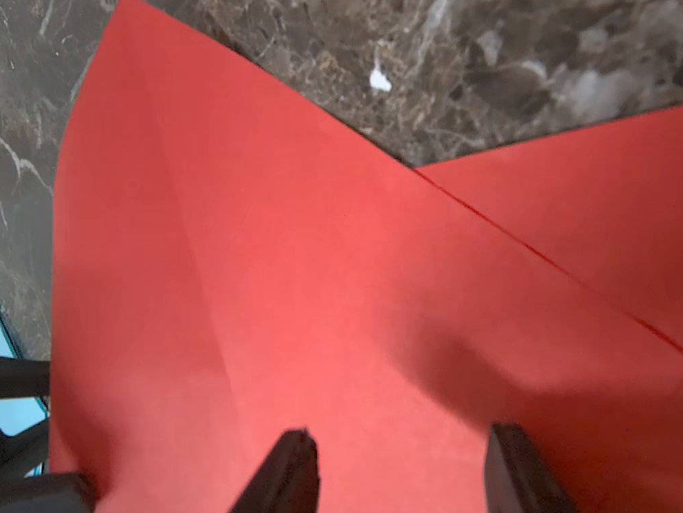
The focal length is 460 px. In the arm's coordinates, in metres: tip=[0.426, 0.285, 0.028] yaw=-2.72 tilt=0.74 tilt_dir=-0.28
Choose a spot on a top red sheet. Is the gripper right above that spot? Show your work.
Top red sheet: pixel (279, 286)
Spot straight below the gripper: (434, 426)
Offset right in the image ≈ -0.053 m
Offset up in the image ≈ 0.025 m
Image right, in the arm's axes = (cos(yaw), sin(yaw)) = (cos(-2.72), sin(-2.72)) = (-0.912, -0.409)
Image up, in the arm's axes = (-sin(yaw), cos(yaw)) = (0.409, -0.912)
Move = offset right × image right + offset up × image up = -0.053 × (-0.912, -0.409) + 0.025 × (0.409, -0.912) = (0.059, -0.001) m
Goal = tip + move = (0.426, 0.285) + (0.059, -0.001) = (0.485, 0.284) m
Length of the move = √(0.059² + (-0.001)²) = 0.059 m
Lined up (within 0.02 m)? 0.059 ≥ 0.02, so no
